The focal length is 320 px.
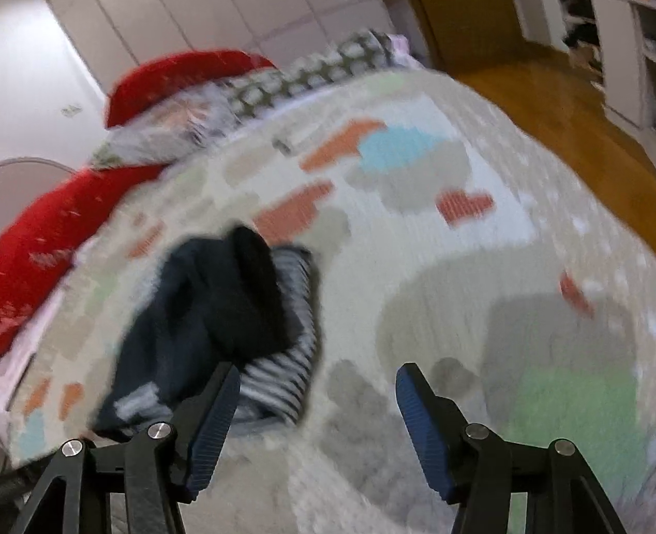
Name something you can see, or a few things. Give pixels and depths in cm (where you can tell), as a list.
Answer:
- wooden floor [581,145]
- white wardrobe [219,5]
- pants [219,321]: 17.0 cm

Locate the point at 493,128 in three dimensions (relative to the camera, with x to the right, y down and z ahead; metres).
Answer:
(0.182, -0.154, 0.293)

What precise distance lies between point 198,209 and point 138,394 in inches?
13.69

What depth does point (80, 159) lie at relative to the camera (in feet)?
5.182

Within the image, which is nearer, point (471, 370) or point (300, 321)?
point (471, 370)

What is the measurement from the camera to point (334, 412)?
0.156m

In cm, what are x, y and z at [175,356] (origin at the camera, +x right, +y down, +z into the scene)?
(-9.1, 5.2, 16.8)

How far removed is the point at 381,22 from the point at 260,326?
2.205 meters

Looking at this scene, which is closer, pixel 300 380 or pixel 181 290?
pixel 300 380

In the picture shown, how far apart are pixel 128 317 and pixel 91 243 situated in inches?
21.27

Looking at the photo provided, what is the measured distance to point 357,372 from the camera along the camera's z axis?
0.552 ft

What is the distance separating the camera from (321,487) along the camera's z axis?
0.130 meters

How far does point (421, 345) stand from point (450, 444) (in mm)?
98

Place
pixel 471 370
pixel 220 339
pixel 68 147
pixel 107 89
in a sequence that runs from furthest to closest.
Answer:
pixel 107 89, pixel 68 147, pixel 220 339, pixel 471 370

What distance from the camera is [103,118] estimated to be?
1.813 m

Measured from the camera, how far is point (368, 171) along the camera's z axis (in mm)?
306

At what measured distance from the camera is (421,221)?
9.06 inches

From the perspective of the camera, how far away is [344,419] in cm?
15.2
